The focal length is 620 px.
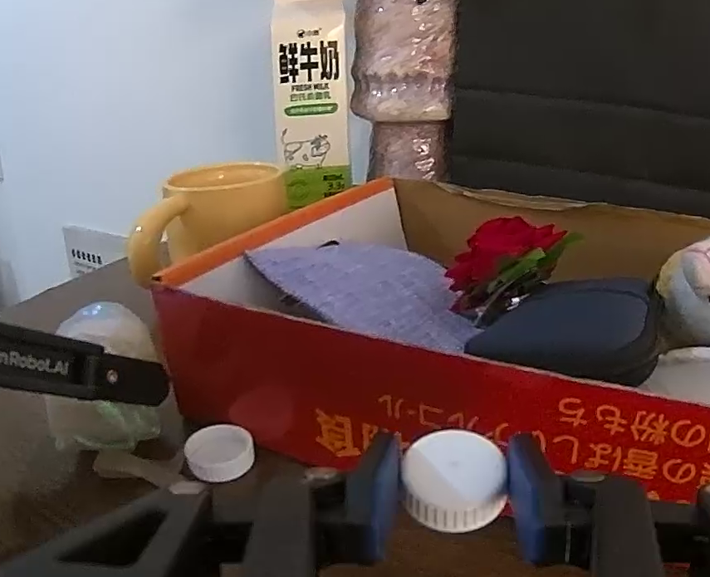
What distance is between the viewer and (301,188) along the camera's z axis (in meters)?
0.619

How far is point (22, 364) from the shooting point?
17.5 cm

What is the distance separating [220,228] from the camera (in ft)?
1.410

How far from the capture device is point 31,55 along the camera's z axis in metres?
1.197

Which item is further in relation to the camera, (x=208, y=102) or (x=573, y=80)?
(x=208, y=102)

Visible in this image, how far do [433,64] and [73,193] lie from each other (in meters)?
0.950

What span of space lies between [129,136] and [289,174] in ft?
1.902

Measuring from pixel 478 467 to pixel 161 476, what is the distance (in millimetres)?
174

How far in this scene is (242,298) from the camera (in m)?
0.311

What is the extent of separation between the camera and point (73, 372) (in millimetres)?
189

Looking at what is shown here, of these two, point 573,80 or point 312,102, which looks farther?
point 312,102

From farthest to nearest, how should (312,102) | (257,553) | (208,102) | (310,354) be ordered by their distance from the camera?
(208,102)
(312,102)
(310,354)
(257,553)

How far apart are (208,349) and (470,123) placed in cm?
39.1

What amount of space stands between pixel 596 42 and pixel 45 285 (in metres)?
1.409

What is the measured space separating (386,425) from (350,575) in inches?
2.21

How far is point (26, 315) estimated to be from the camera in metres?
0.428

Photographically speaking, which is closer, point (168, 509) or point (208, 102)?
point (168, 509)

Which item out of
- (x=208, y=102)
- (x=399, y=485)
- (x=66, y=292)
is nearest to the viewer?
(x=399, y=485)

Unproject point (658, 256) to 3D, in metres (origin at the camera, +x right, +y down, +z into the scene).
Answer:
(0.192, -0.022, 0.360)

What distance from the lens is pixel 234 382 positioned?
0.842 feet

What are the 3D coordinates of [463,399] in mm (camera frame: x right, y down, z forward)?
(35, 36, 197)

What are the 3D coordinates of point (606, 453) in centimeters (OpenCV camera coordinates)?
(7.8, 5.2, 17.7)

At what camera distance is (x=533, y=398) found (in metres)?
0.183
